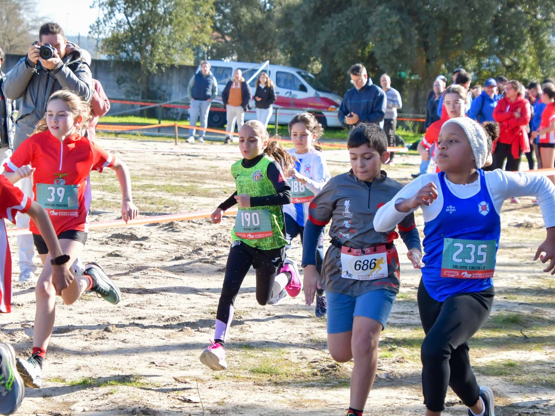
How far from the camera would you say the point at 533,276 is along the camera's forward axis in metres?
8.87

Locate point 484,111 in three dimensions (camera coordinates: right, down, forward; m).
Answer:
(3.47, -1.62, 13.74)

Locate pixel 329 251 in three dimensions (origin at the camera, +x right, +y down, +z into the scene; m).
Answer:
(0.29, 0.24, 4.61)

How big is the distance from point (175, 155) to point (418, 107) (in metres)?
17.4

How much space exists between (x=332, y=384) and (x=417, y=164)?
1508 cm

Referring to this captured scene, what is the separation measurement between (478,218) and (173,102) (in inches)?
1206

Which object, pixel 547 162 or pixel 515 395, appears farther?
pixel 547 162

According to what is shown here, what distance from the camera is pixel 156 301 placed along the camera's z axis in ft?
23.4

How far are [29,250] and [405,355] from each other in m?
3.51

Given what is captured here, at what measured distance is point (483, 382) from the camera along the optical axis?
528 cm

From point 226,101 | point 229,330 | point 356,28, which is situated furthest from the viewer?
point 356,28

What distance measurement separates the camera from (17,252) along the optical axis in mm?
8754

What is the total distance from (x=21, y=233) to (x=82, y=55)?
65.8 inches

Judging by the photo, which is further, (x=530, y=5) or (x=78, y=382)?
(x=530, y=5)

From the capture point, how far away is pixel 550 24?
3268 centimetres

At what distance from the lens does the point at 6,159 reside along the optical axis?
8062mm

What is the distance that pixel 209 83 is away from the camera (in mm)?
23285

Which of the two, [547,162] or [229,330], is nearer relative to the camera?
[229,330]

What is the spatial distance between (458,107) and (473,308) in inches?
187

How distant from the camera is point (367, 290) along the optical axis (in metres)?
4.39

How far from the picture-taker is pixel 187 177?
15533 mm

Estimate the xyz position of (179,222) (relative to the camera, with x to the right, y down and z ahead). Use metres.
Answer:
(-1.30, 0.19, 10.88)

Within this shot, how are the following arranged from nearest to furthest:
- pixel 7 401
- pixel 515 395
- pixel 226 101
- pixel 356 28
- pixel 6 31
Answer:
pixel 7 401, pixel 515 395, pixel 226 101, pixel 356 28, pixel 6 31
